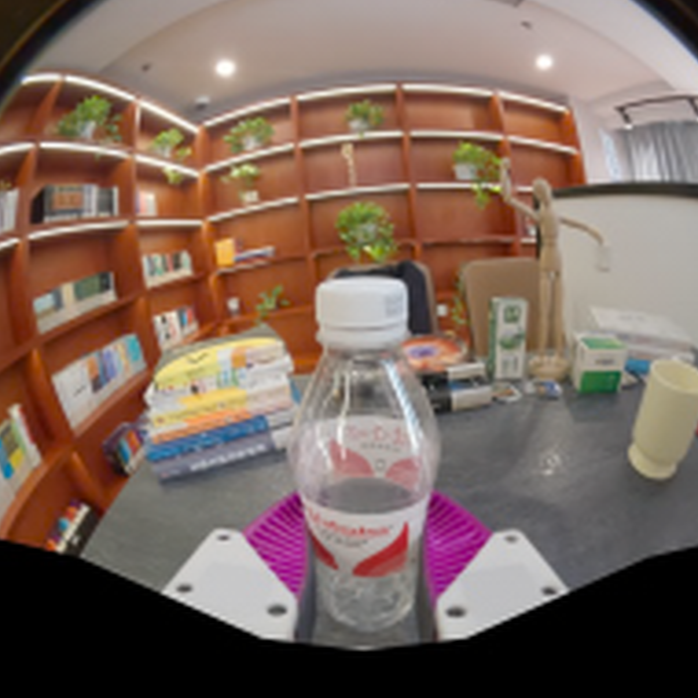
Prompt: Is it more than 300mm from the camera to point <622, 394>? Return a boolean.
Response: true

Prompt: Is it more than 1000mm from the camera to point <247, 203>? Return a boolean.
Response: true

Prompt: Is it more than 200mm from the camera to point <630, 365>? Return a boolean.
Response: true

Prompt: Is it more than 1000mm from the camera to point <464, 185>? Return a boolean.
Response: true

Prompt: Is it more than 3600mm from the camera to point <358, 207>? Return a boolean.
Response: false

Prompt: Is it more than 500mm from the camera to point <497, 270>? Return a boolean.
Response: true

